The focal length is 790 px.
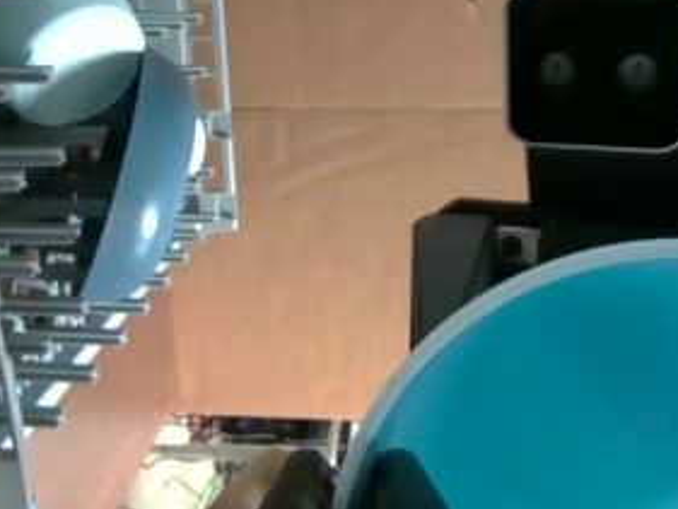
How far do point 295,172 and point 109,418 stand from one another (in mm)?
335

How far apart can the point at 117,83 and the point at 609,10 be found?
434mm

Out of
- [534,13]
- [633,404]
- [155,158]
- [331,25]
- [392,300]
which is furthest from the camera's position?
[392,300]

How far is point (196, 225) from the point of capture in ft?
2.801

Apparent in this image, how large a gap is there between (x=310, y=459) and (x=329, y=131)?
2.671ft

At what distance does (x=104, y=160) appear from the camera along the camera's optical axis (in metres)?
0.557

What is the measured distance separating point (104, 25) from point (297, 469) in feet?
1.561

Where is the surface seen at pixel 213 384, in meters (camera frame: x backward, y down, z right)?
(-1.029, 0.167, -0.162)

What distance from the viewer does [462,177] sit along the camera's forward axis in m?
0.894

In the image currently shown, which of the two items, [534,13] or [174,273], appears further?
[174,273]

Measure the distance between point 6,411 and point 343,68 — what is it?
21.36 inches

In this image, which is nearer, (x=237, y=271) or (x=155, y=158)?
(x=155, y=158)

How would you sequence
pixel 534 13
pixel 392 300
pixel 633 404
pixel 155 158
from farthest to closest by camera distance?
pixel 392 300 > pixel 155 158 > pixel 534 13 > pixel 633 404

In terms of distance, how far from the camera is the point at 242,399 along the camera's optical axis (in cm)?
103.3

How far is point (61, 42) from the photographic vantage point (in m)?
0.489

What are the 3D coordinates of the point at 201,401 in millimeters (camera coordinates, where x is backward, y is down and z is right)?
(-1040, 191, -179)

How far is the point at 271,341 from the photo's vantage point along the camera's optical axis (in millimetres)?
997

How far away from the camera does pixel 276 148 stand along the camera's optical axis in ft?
2.956

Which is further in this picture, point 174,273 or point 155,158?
point 174,273

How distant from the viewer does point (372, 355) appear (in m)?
0.991

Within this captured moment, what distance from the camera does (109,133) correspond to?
1.831ft

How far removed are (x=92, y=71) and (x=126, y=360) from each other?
0.418 meters

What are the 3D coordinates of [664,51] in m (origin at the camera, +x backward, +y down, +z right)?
(-0.166, -0.044, 0.071)
